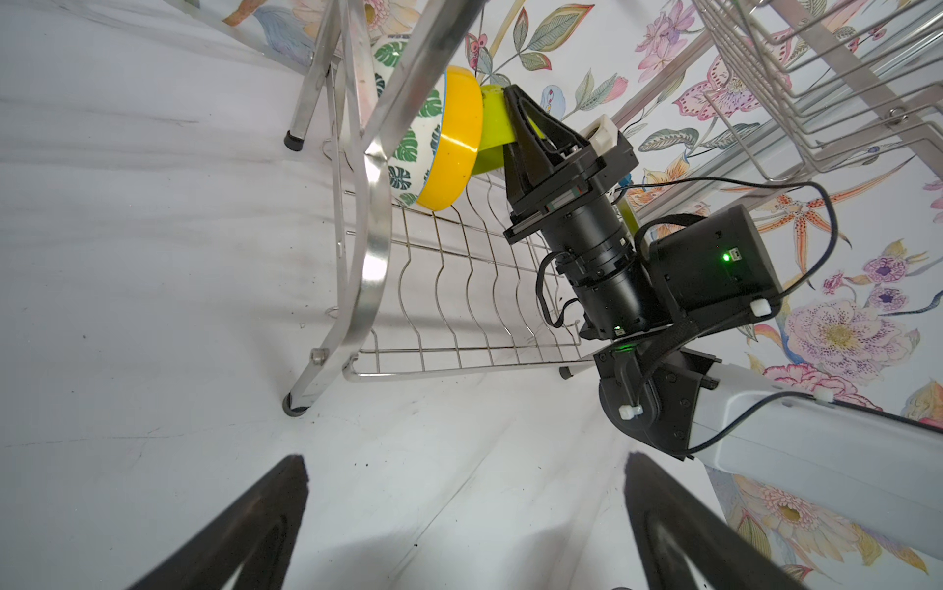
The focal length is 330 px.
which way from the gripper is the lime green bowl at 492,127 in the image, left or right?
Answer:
right
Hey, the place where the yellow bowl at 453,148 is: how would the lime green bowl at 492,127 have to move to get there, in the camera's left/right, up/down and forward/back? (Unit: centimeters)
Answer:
left: 3.0cm; down: 2.3cm; back: 2.0cm
